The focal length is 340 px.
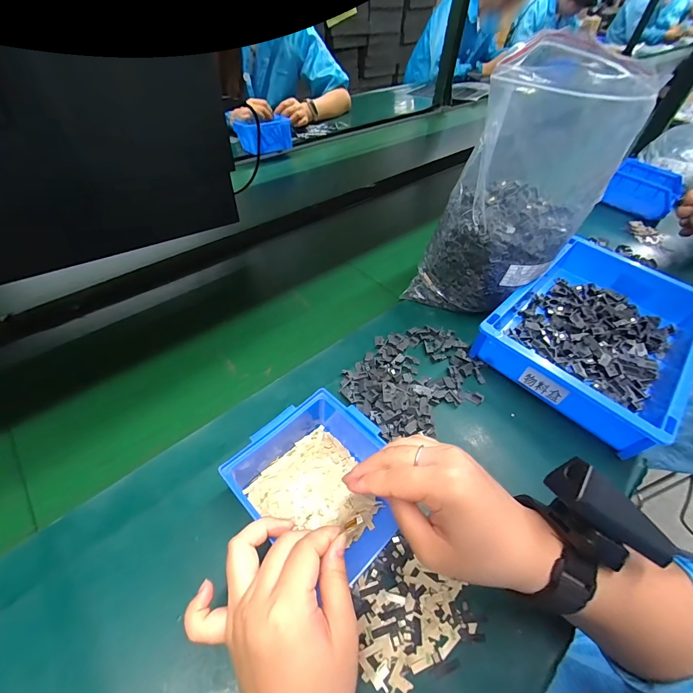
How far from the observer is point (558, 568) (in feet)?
0.68

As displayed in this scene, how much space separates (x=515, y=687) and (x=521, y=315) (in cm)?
40.7

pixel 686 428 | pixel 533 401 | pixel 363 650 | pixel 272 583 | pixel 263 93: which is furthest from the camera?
pixel 263 93

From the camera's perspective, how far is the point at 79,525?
11.77 inches

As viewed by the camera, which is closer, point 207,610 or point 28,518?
point 207,610

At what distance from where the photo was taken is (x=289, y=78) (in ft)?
3.81

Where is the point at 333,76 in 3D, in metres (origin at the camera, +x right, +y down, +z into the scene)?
(-0.043, -0.922, 1.150)

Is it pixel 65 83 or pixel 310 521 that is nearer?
pixel 310 521

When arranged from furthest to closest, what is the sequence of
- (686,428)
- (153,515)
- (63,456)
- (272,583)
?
1. (686,428)
2. (63,456)
3. (153,515)
4. (272,583)

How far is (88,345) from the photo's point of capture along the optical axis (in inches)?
19.81

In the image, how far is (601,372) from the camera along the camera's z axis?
42.5 cm

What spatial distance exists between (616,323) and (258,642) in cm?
54.8

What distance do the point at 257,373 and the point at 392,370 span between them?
6.89 inches

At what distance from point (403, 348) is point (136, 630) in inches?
14.81

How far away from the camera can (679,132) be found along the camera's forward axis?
0.81 meters

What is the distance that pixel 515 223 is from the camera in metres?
0.43

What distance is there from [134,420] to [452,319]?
17.49 inches

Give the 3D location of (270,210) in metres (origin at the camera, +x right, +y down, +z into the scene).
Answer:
(-0.276, -0.495, 1.227)

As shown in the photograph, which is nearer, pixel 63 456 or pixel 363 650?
pixel 363 650

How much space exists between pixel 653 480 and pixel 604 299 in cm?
96.0

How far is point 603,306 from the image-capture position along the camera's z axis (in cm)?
49.0

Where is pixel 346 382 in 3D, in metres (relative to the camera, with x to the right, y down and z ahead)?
(0.000, 0.044, 0.412)

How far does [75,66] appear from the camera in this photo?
373mm
